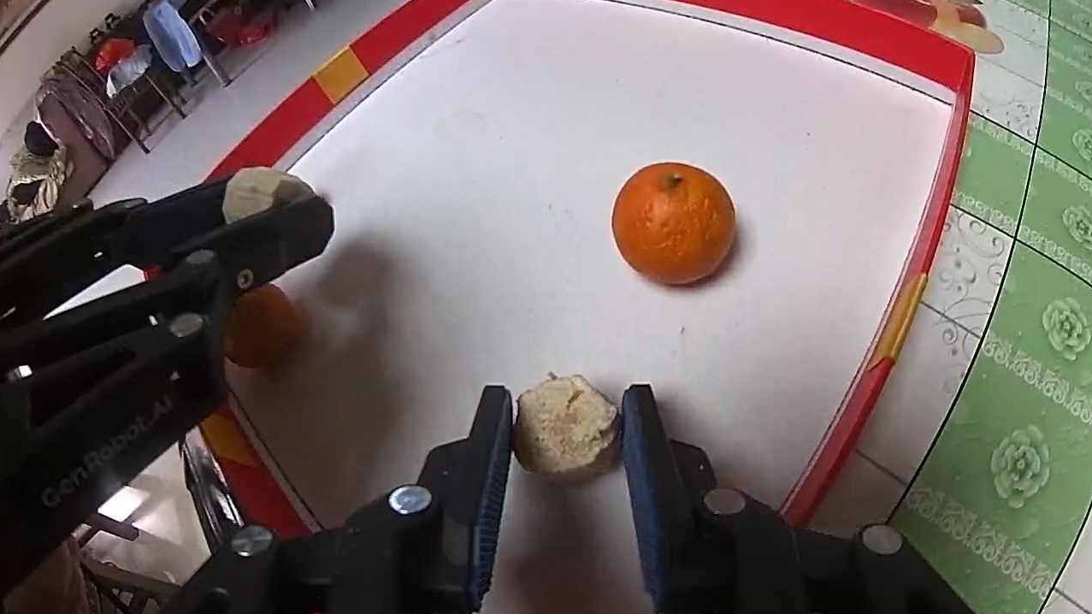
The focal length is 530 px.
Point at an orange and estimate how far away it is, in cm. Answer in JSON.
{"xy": [670, 215], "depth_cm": 12.6}
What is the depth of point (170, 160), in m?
2.322
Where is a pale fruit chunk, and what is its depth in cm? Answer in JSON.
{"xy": [257, 187], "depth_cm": 13.4}
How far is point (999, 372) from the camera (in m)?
0.107
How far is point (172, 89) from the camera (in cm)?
274.2
